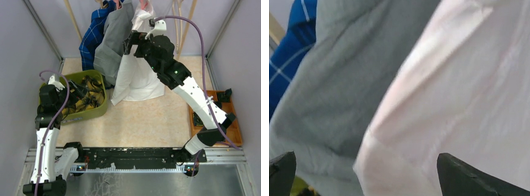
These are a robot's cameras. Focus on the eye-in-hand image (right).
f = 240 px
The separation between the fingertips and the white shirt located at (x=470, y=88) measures one hundred twenty-nine millimetres.
